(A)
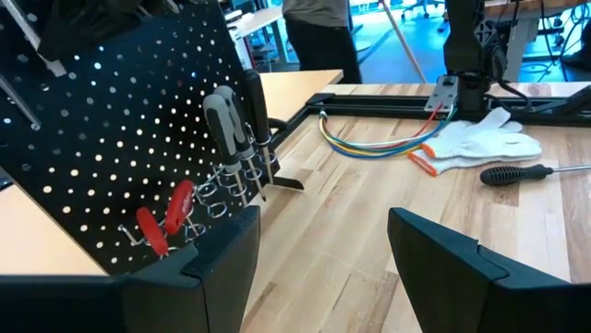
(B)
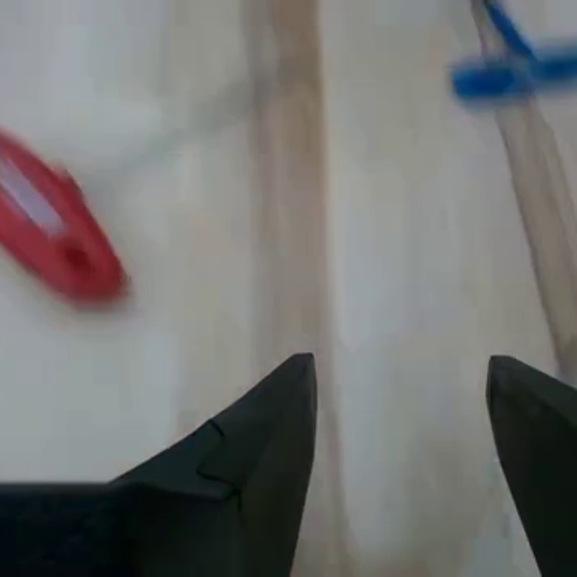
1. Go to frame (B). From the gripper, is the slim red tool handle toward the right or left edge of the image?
left
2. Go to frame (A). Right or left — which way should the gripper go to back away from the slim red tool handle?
right
